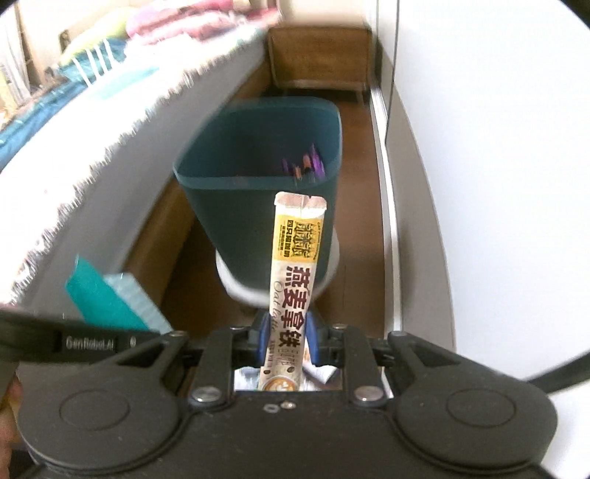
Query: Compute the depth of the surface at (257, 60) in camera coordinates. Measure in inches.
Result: 39.6 in
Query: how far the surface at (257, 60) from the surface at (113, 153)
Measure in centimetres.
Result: 93.7 cm
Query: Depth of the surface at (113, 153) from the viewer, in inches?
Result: 14.9 in
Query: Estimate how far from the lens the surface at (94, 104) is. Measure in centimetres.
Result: 50.2 cm
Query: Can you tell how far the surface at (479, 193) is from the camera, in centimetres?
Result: 24.0 cm
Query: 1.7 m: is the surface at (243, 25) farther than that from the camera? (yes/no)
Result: No
